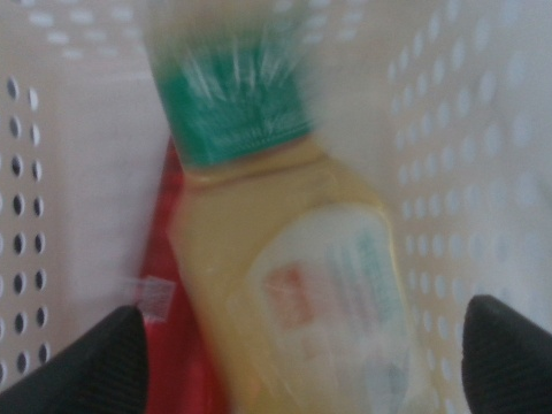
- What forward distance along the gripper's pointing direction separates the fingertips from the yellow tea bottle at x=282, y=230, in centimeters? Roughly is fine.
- 10 cm forward.
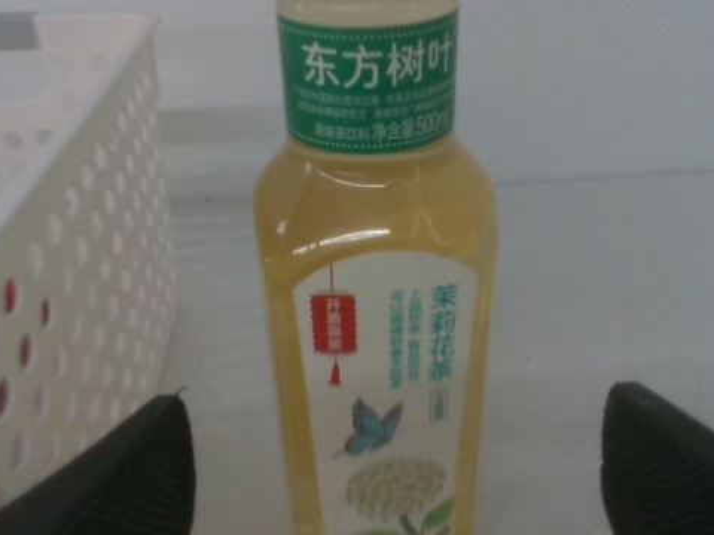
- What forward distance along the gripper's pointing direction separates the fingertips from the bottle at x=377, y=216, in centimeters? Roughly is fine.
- 4 cm forward.
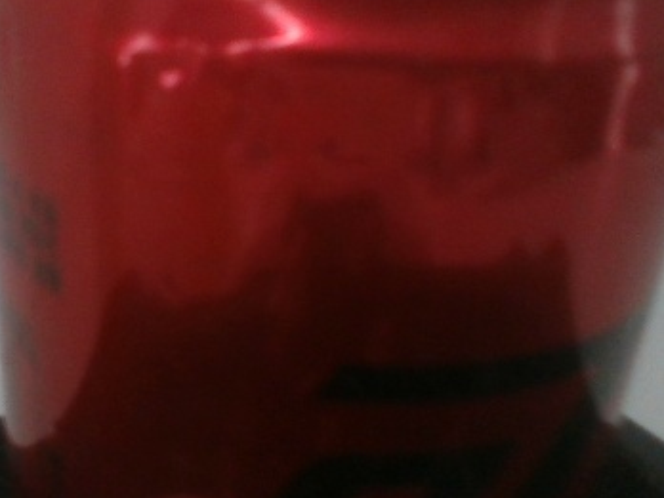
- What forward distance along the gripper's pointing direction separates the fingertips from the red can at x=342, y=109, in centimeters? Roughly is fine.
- 20 cm forward.
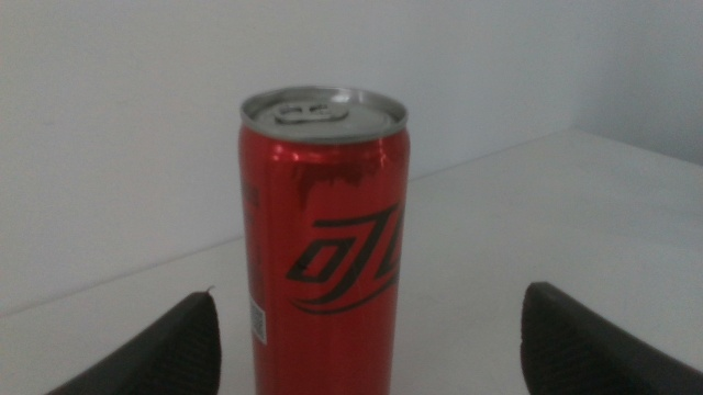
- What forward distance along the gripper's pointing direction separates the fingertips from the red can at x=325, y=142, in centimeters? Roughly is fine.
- 3 cm forward.
